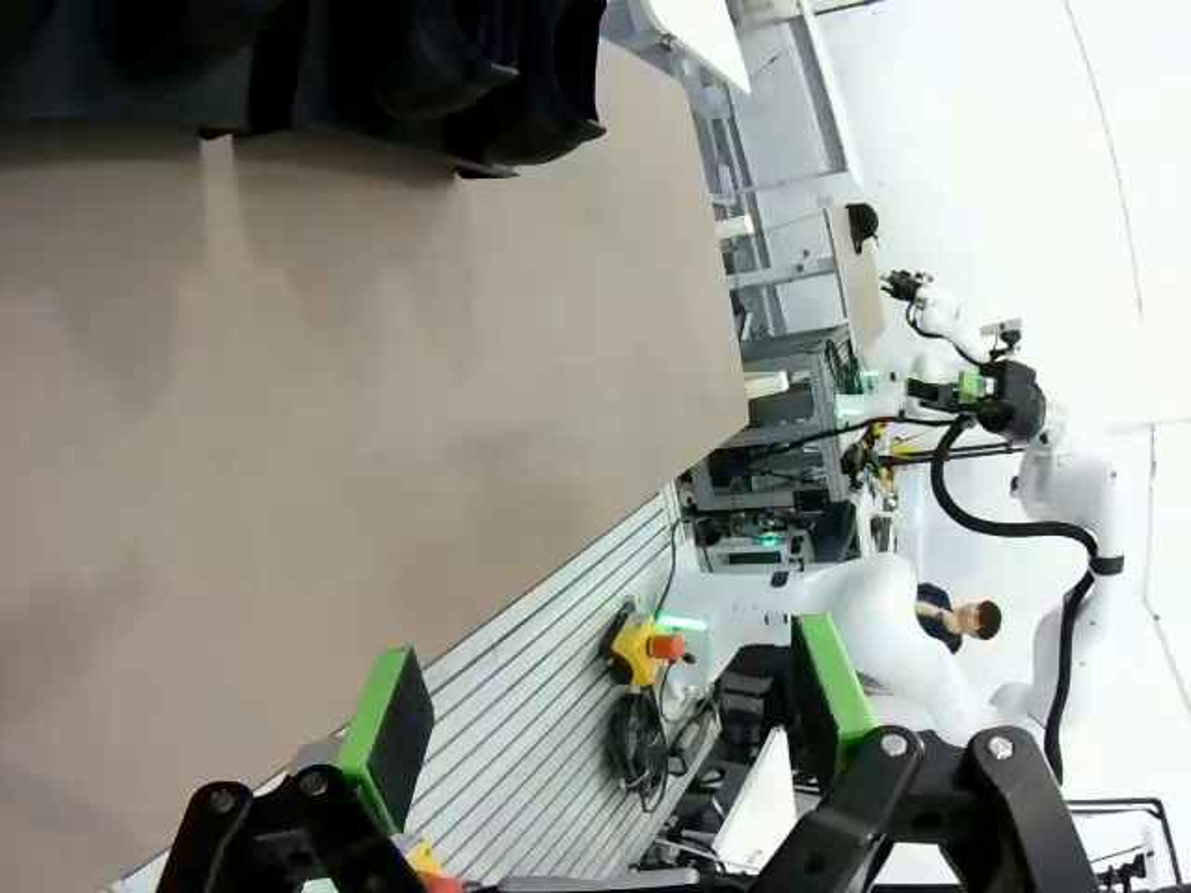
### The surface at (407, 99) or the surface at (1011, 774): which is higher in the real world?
the surface at (1011, 774)

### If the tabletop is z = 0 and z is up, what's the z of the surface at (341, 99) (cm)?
6.5 centimetres

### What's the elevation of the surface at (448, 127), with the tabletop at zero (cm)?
6.3 centimetres

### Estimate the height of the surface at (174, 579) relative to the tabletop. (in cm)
0.0 centimetres

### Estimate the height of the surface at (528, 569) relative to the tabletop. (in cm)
0.0 centimetres

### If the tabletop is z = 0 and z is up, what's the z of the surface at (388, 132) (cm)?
6.2 centimetres

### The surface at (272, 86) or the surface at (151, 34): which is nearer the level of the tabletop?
the surface at (272, 86)

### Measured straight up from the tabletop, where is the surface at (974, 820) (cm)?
36.0 centimetres

